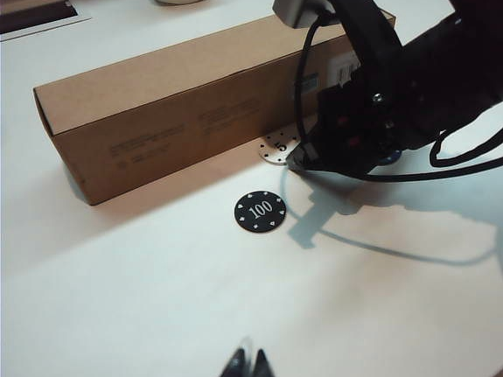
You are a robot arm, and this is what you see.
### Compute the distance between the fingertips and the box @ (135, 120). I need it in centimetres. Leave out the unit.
22.3

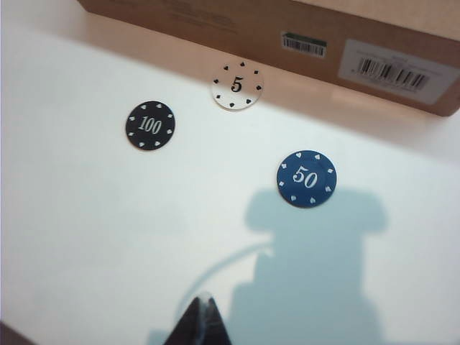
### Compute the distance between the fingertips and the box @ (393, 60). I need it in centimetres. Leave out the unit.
15.9

